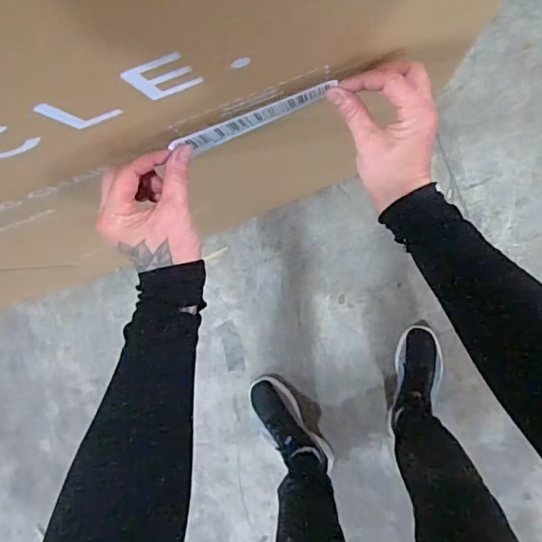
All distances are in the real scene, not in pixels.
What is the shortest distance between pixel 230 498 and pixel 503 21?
4.223ft

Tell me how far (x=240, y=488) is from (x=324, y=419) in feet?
0.836

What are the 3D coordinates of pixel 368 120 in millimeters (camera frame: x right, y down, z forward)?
(81, -125, 404)

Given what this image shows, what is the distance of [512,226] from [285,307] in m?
0.557

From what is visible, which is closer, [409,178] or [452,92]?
[409,178]

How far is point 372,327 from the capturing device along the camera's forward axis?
1.217 metres

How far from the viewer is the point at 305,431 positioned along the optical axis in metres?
1.199

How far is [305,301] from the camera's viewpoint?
1245 mm

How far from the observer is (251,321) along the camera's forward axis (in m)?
1.264

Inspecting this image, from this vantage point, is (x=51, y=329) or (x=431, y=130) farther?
(x=51, y=329)

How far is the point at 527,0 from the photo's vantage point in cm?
105.2

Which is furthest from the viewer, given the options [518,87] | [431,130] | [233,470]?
[233,470]

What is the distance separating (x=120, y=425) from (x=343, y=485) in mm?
1005

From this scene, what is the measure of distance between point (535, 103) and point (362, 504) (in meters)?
1.015

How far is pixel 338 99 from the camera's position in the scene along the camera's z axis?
0.405m

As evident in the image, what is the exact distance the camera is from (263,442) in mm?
1271

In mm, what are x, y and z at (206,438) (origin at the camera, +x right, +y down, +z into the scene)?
(-151, 390, 1315)

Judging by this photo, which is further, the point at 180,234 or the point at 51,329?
the point at 51,329

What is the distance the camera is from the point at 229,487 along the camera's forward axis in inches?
51.44

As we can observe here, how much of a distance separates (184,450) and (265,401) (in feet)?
2.738

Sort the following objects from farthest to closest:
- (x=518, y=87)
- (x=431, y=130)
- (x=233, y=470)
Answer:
(x=233, y=470) > (x=518, y=87) > (x=431, y=130)

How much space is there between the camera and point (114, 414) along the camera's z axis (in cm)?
40.2

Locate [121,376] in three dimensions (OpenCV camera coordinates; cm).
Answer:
(-11.4, 7.7, 41.2)
